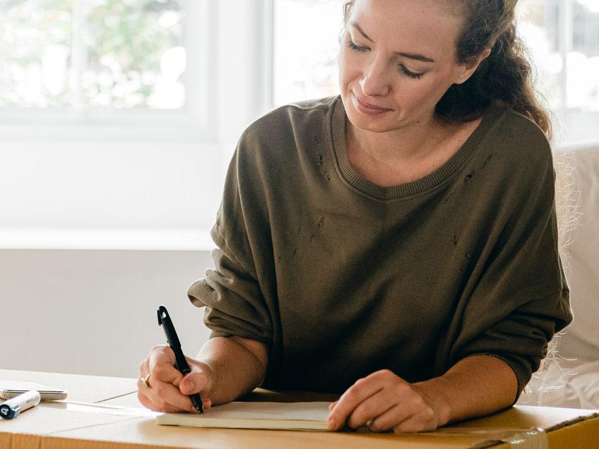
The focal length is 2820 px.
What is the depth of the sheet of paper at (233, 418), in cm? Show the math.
Edge pixels: (156, 417), (329, 416)
Physical size ≈ 22.5 cm
Size in the image = √((329 − 156)² + (417 − 416)²) = 173 px
Depth = focal length × physical size / size in the image = 2820 × 22.5 / 173 = 366.8 cm
